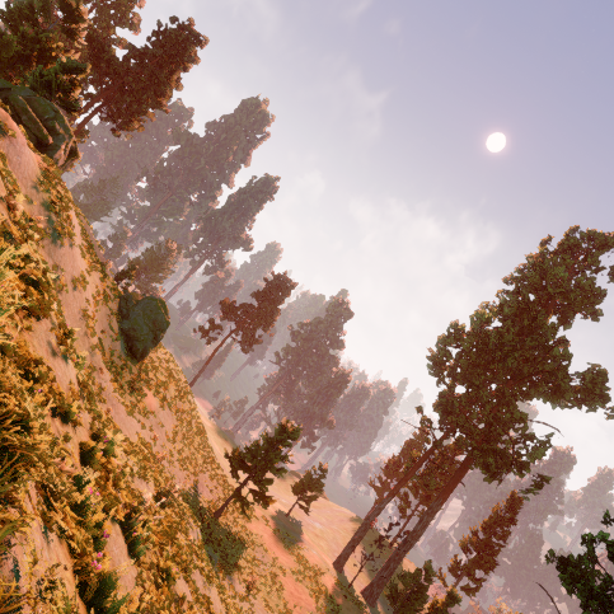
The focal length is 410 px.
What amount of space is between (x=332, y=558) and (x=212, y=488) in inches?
590

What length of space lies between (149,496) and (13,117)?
19.0 meters

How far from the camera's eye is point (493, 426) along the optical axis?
33537mm

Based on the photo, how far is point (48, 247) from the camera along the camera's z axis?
16.6 meters

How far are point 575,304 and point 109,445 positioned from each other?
138ft

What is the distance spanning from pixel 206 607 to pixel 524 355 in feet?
114

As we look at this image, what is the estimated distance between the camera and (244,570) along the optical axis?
87.4 feet

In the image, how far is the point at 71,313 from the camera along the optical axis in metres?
17.9

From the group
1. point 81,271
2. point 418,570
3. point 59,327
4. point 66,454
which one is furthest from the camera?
point 418,570

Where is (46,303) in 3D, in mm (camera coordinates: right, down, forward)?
(-4598, -47, 7468)

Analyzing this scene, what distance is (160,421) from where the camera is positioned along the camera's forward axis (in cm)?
2607

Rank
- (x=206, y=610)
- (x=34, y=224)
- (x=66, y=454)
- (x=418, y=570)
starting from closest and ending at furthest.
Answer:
(x=66, y=454) < (x=206, y=610) < (x=34, y=224) < (x=418, y=570)

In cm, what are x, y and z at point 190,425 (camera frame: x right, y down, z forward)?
(-902, 930, 3199)

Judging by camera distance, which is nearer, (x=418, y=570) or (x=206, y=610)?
(x=206, y=610)

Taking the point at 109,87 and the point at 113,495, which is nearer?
the point at 113,495

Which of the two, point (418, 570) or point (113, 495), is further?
point (418, 570)

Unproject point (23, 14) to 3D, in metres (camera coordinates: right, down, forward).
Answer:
(-17.97, -18.56, 27.38)

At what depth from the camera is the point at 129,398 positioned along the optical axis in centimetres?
2287

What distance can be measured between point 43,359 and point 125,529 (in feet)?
12.9

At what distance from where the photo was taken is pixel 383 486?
6079 cm

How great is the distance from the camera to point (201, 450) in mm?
32964

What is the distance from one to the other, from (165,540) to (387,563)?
1237 inches

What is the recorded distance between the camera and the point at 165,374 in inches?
1209
